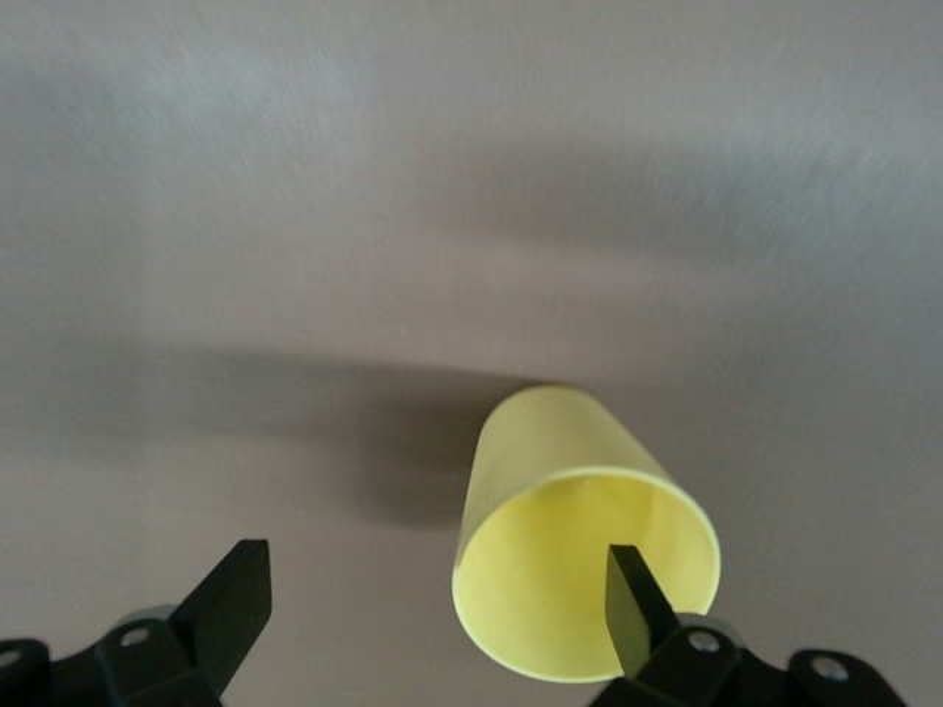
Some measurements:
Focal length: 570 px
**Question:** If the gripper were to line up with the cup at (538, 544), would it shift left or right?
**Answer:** right

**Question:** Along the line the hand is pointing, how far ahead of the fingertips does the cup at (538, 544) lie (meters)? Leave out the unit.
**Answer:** 0.045

